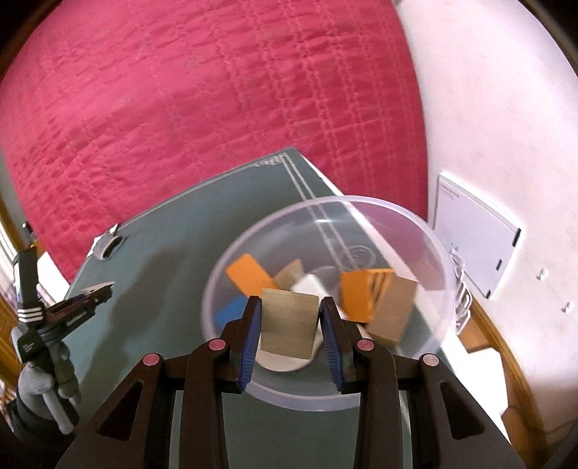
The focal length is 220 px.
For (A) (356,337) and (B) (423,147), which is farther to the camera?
(B) (423,147)

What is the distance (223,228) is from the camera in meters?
0.362

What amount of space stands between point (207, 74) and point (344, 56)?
391mm

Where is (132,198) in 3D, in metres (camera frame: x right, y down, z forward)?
(-0.512, -0.149, 0.584)

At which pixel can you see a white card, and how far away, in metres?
[474, 231], 0.584 metres

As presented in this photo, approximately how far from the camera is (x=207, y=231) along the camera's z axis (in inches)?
14.66

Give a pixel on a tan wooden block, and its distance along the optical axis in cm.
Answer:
[289, 327], 11.1 cm

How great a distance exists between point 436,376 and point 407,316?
0.110m

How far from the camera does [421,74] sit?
0.498 metres

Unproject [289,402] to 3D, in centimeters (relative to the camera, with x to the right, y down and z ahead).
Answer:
(0.0, 9.8, 11.3)

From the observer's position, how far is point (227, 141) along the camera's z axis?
569 mm

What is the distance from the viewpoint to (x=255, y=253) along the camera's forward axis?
0.858 feet

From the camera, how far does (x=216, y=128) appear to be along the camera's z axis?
541mm

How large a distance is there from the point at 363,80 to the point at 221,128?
44.8cm

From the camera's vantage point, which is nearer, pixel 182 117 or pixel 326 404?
pixel 326 404

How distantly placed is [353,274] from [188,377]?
0.146m

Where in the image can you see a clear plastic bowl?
(414, 223)

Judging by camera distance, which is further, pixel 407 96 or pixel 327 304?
pixel 407 96

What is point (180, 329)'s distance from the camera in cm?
22.3

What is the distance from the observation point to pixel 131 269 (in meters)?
0.363
